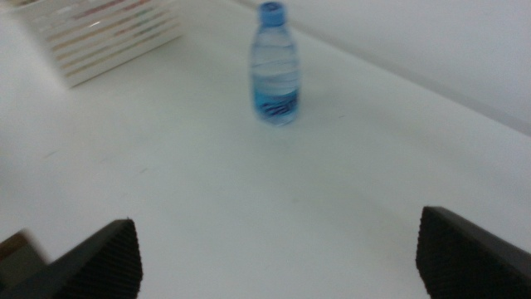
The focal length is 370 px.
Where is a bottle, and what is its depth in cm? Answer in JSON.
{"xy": [275, 70], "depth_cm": 46.4}
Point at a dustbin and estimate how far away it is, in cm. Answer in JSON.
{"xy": [109, 34], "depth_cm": 57.4}
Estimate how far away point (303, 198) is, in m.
0.442
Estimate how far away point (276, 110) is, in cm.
50.5
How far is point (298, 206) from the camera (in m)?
0.435
